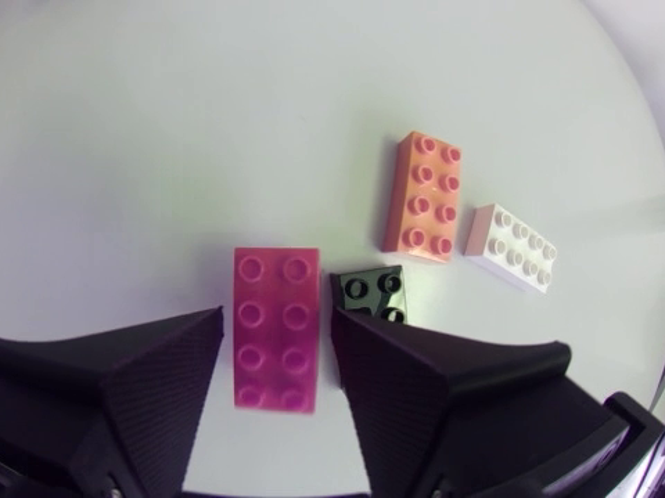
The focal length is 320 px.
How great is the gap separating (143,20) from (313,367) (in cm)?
23.3

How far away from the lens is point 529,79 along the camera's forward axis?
0.666 feet

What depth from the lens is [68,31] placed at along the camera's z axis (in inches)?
4.96

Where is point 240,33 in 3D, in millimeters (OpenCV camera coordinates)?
(-51, -131, 154)

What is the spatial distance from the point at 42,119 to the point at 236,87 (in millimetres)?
133

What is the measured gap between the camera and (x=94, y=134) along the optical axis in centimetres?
13.3

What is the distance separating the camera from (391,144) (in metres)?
0.168

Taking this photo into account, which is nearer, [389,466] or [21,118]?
[389,466]

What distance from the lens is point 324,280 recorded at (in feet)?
0.515

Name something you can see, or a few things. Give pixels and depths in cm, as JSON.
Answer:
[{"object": "orange brick", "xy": [424, 194], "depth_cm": 15.0}, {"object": "white brick", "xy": [513, 248], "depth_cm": 16.0}, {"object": "black brick", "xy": [374, 293], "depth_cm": 14.3}, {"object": "red brick", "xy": [276, 328], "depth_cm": 12.9}]

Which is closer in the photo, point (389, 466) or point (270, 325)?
point (389, 466)

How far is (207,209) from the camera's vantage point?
0.146 m

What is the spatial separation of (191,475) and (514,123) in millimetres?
314

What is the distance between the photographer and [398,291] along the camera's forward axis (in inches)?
5.60

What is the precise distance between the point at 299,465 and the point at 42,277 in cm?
18.4

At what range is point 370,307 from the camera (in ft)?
0.465

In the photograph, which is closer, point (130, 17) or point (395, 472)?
point (395, 472)

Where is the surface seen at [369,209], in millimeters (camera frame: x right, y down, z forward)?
(19, -20, 163)
